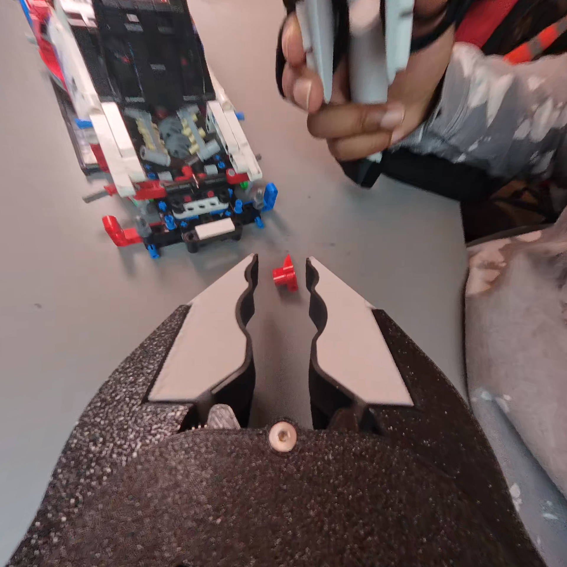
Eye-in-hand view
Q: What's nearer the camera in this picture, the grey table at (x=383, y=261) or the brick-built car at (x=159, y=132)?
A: brick-built car
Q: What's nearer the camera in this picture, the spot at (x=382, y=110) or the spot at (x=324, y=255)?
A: spot at (x=382, y=110)
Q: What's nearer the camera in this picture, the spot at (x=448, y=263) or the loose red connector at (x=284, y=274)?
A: loose red connector at (x=284, y=274)
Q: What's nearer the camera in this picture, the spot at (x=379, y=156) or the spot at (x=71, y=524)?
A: spot at (x=71, y=524)
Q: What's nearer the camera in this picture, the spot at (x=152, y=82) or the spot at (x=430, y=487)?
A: spot at (x=430, y=487)
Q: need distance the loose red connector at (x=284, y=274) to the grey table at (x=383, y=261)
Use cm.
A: 10.3
